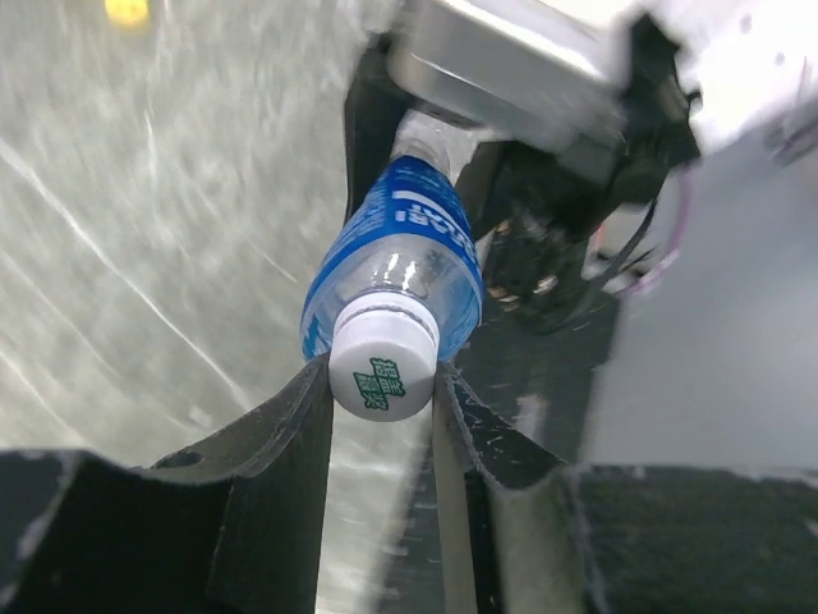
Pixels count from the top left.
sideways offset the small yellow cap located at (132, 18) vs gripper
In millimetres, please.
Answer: Left 204 millimetres
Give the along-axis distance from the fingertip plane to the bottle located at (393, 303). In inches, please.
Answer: Approximately 0.3 inches
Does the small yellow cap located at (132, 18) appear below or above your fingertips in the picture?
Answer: Above
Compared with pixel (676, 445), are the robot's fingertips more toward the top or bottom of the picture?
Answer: Top
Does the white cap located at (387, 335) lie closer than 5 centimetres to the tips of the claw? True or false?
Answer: True
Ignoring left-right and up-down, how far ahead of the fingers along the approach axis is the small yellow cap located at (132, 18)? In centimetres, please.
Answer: Approximately 32.0 centimetres
